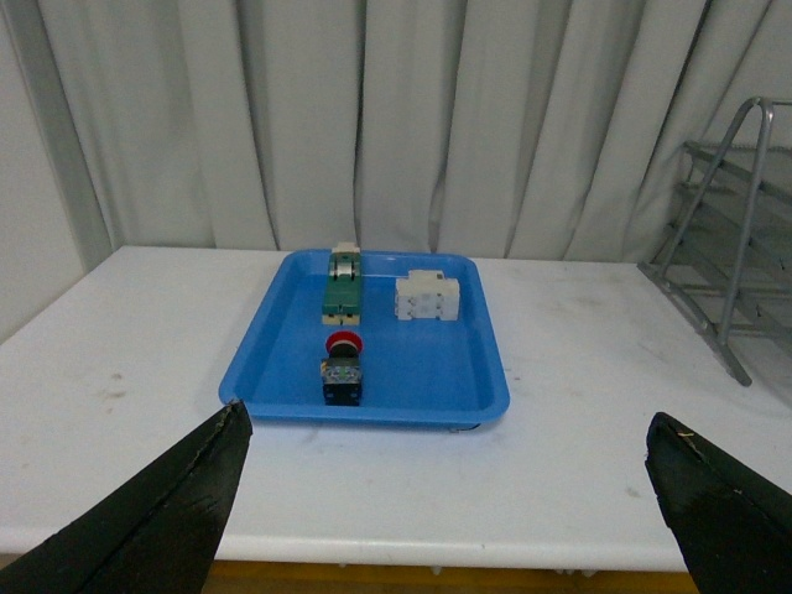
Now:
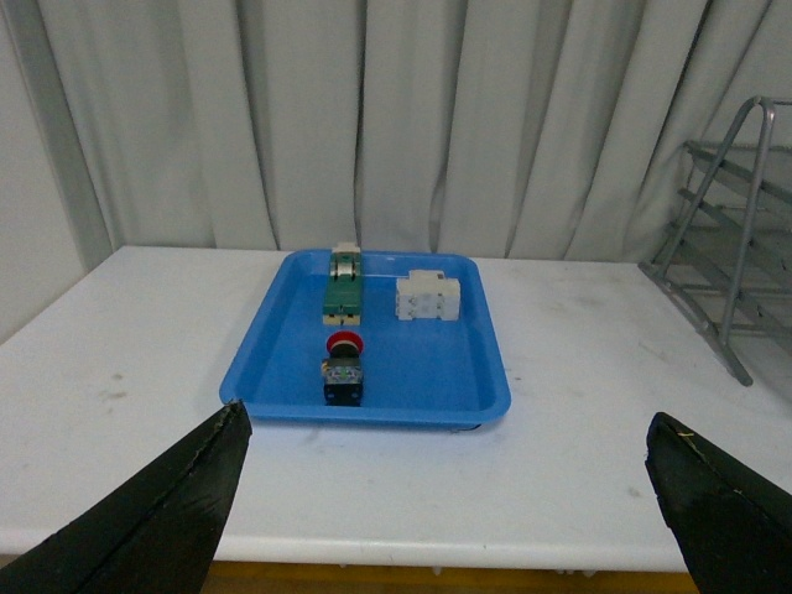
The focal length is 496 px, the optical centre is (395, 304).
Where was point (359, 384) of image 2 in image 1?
[358, 384]
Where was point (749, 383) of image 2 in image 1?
[748, 383]
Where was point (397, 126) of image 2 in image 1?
[397, 127]
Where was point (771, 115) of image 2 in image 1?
[770, 116]
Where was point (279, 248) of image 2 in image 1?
[278, 248]
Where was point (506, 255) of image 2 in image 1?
[506, 255]
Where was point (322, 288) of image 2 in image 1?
[321, 289]
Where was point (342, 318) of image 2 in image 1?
[341, 318]
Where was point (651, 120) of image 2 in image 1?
[650, 121]
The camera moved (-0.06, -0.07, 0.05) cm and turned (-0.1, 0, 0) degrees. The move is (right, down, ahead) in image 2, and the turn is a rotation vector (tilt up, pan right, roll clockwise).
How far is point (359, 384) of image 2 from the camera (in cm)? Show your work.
Same point in image 1: (358, 384)
Lens distortion: small
Without the rotation = (358, 384) rotated by (0.1, 0, 0) degrees = (358, 383)
Disparity in x = 358 - 359 = -1 px, too small to triangulate
Depth: about 46.1 cm
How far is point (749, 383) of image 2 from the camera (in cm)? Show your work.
Same point in image 1: (748, 383)
Lens distortion: small
Without the rotation = (748, 383) rotated by (0.1, 0, 0) degrees = (748, 382)
Disparity in x = 748 - 749 = -1 px, too small to triangulate
Depth: about 52.4 cm
